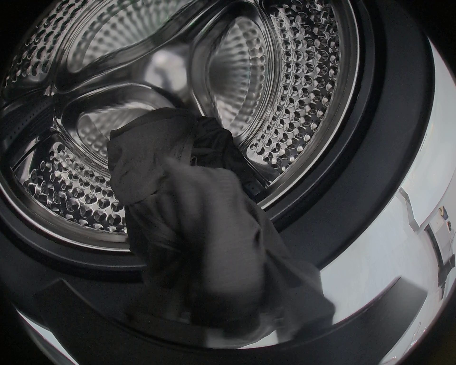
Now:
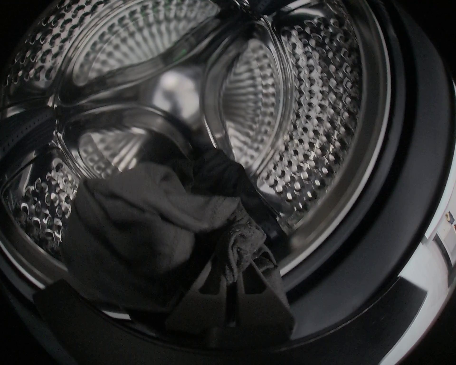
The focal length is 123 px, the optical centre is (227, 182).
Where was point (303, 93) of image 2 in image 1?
[290, 66]
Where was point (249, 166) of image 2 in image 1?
[238, 136]
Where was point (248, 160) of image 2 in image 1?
[238, 130]
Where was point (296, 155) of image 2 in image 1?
[282, 124]
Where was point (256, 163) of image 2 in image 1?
[245, 134]
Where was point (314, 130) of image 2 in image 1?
[300, 100]
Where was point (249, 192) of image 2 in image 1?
[236, 157]
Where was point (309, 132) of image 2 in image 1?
[294, 103]
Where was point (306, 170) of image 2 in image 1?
[291, 137]
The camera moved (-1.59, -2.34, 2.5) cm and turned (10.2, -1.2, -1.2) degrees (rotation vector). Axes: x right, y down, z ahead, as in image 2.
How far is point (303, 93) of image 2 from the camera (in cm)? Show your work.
Same point in image 1: (290, 66)
Lens distortion: too large to triangulate
Depth ≈ 20.5 cm
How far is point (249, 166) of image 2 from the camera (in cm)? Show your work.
Same point in image 1: (238, 136)
Lens distortion: small
With the camera's turn undone = (238, 136) rotated by (-10.2, 1.2, 1.2) degrees = (241, 160)
Disparity in x = 241 − 249 = -8 px, too small to triangulate
Depth ≈ 32.1 cm
